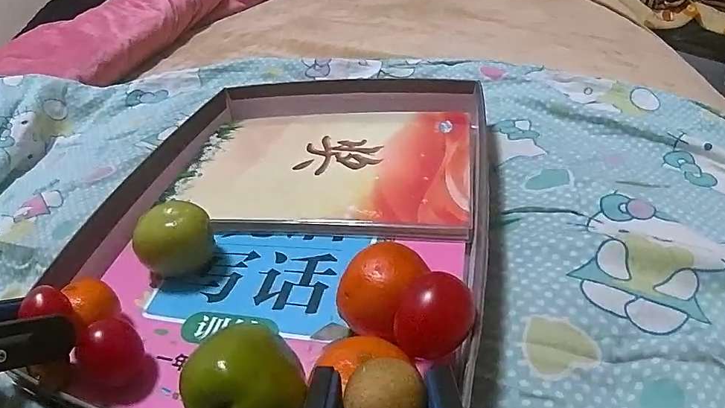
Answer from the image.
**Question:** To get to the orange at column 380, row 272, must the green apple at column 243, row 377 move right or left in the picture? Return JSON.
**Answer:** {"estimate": "right"}

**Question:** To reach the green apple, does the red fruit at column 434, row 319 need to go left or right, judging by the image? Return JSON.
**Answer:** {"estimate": "left"}

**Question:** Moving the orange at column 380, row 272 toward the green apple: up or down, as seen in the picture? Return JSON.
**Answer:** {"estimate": "down"}

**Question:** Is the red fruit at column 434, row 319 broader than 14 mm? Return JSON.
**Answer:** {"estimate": true}

